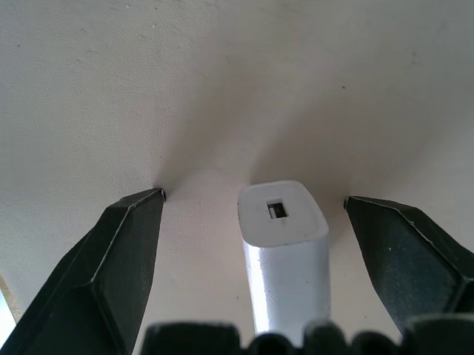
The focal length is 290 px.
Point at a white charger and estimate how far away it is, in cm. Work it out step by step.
Location: (284, 225)
Edges: (247, 269), (328, 257)
Size in the image = sqrt((328 - 247)^2 + (269 - 257)^2) = 82 px
Real size ≈ 2.2 cm
Distance = focal length * real size / size in the image = 290 * 2.2 / 82 = 7.8 cm
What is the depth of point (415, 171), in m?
0.10
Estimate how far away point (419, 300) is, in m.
0.07
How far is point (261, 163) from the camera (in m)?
0.10
